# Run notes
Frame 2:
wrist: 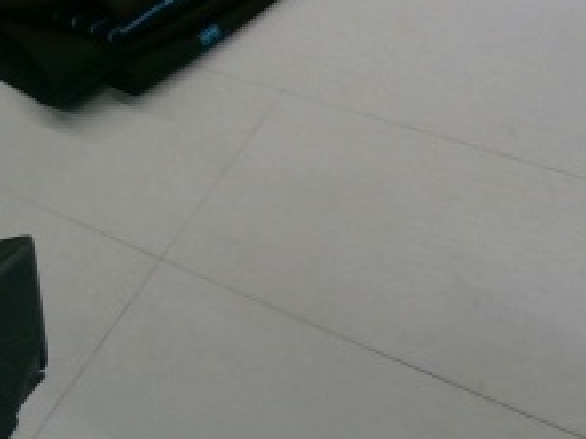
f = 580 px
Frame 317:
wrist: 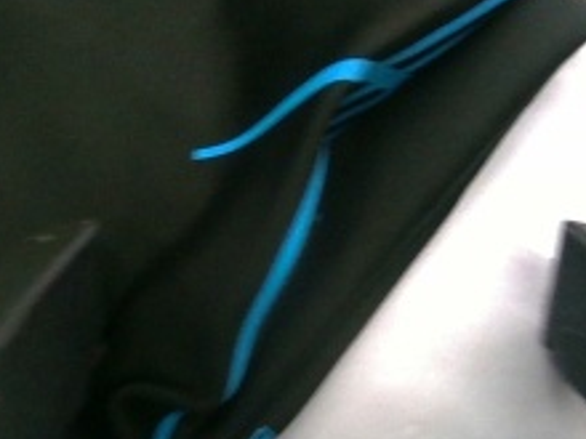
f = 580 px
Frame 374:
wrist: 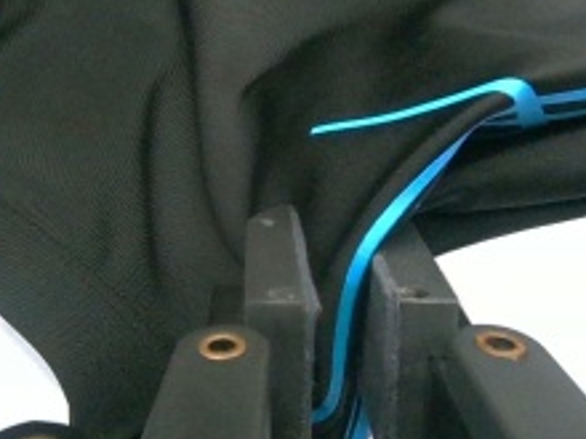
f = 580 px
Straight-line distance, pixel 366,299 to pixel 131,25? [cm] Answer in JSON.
{"answer_cm": 11.5}

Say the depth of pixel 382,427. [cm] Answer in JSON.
{"answer_cm": 7.9}

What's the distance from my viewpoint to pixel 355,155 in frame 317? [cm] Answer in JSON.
{"answer_cm": 10.3}

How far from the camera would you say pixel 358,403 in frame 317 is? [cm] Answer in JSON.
{"answer_cm": 10.4}

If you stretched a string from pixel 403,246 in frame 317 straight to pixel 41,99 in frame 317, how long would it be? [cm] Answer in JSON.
{"answer_cm": 8.2}

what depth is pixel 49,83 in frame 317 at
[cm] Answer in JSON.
{"answer_cm": 12.3}

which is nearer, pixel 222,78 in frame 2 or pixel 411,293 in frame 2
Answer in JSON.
{"answer": "pixel 411,293 in frame 2"}

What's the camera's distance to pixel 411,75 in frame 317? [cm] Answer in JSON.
{"answer_cm": 10.4}

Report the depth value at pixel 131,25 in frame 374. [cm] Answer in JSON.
{"answer_cm": 16.2}

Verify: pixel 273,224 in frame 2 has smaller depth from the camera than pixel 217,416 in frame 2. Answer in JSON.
{"answer": false}

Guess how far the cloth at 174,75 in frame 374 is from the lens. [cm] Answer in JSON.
{"answer_cm": 15.4}

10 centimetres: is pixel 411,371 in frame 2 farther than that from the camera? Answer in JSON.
{"answer": true}

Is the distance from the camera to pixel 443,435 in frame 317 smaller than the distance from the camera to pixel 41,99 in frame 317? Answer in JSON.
{"answer": true}

